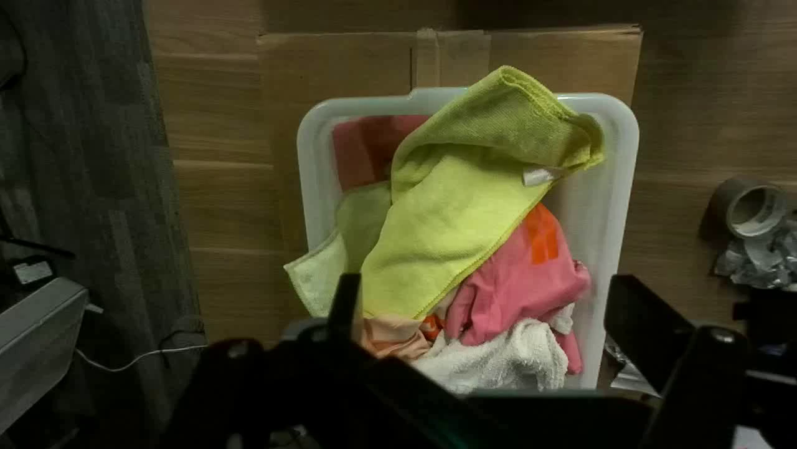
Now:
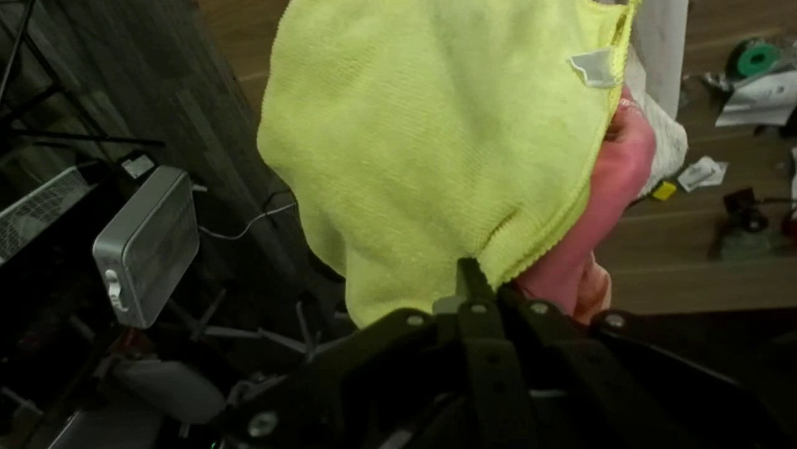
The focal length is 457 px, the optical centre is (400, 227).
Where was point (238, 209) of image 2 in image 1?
[131, 339]
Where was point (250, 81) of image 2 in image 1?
[200, 253]
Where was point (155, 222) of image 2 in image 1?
[27, 341]
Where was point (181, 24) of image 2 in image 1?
[141, 154]
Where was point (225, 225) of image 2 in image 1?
[108, 354]
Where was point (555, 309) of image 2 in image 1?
on the gripper
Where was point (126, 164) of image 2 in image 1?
[18, 268]
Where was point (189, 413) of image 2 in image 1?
out of view
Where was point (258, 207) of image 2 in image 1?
[154, 342]
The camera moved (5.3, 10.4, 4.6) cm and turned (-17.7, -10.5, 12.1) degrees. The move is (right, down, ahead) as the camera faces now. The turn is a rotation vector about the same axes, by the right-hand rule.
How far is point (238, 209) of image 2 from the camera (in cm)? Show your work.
In image 1: (131, 339)
Lens distortion: small
With the camera's turn undone = (131, 339) rotated by (17.7, 10.5, -12.1) degrees = (253, 232)
Parallax in y = 232 - 209 = 23 px
Pixels from centre = 232 - 227 = 5 px
Depth = (focal length * move down - pixels from centre * move ahead) / parallax = (457 * 10.4 - 5 * 4.6) / 23 = (4752.8 - 23) / 23 = 4729.8 / 23 = 205.6 cm
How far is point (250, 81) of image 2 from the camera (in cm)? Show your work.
In image 1: (200, 253)
Lens distortion: small
With the camera's turn undone = (200, 253) rotated by (17.7, 10.5, -12.1) degrees = (285, 144)
Parallax in y = 144 - 81 = 63 px
Pixels from centre = 144 - 227 = -83 px
Depth = (focal length * move down - pixels from centre * move ahead) / parallax = (457 * 10.4 - (-83) * 4.6) / 63 = (4752.8 - (-381.8)) / 63 = 5134.6 / 63 = 81.5 cm
